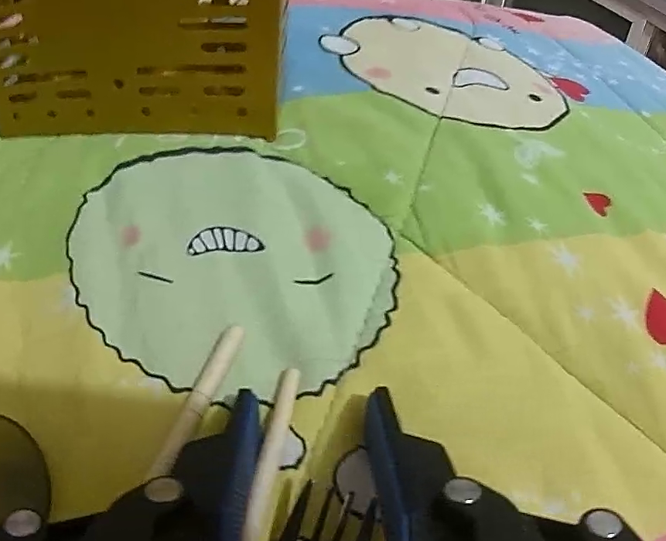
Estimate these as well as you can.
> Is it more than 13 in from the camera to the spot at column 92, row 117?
no
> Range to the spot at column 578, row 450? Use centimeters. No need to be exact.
Looks like 12 cm.
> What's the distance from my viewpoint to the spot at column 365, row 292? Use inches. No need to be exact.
6 in or so.
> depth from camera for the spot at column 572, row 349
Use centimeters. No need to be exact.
Around 14 cm.
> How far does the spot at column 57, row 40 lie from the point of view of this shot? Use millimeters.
About 167 mm.
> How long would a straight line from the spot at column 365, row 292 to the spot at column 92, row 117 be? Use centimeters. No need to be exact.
15 cm
